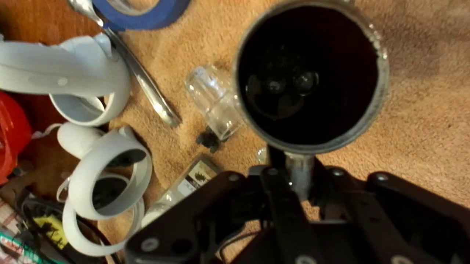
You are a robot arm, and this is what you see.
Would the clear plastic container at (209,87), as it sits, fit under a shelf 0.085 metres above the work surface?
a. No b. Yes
b
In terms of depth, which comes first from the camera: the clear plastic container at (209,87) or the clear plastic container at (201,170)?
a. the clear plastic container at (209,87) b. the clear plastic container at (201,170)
a
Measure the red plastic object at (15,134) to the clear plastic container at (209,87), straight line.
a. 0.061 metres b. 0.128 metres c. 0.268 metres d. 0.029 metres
c
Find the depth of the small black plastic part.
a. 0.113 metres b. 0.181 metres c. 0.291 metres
c
